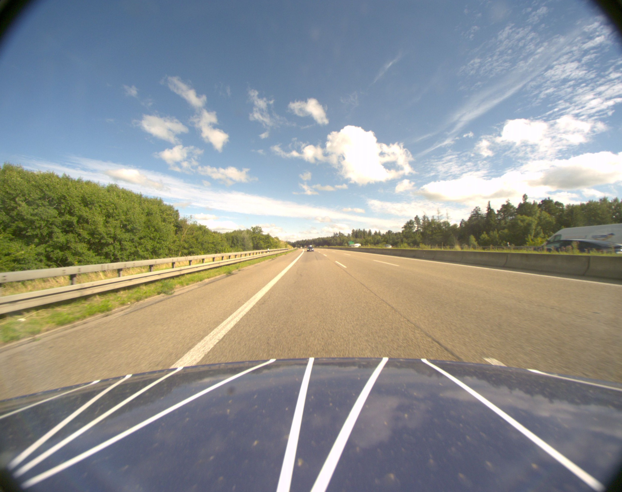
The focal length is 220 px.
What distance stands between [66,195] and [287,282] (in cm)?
2493

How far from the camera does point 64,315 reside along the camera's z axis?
5154 mm

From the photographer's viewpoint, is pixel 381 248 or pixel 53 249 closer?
pixel 53 249

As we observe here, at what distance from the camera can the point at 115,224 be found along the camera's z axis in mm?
21700

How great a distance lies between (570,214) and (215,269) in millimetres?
104826

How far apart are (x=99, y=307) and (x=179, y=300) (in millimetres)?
1896

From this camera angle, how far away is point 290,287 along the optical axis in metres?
8.77

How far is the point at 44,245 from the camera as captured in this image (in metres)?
20.5

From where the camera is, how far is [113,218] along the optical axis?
75.6 feet

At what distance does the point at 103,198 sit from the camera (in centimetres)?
2474

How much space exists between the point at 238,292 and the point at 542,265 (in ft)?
45.0

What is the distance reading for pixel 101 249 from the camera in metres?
21.8

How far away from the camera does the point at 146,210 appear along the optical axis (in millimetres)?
27834

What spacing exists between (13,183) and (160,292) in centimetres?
2395

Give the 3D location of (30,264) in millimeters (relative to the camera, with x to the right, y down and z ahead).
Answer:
(-23317, 1361, 18059)

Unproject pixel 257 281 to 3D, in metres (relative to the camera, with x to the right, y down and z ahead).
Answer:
(-2.64, 1.60, 10.57)

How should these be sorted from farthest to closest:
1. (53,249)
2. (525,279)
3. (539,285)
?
(53,249)
(525,279)
(539,285)

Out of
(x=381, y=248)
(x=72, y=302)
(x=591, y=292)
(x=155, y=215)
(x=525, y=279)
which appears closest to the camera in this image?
(x=72, y=302)

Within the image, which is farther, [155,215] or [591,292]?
[155,215]

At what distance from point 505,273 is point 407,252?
14.3 m

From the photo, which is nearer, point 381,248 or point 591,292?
point 591,292

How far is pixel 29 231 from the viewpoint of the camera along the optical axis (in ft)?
62.1

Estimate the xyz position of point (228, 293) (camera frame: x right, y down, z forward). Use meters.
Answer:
(-3.10, 1.66, 8.12)
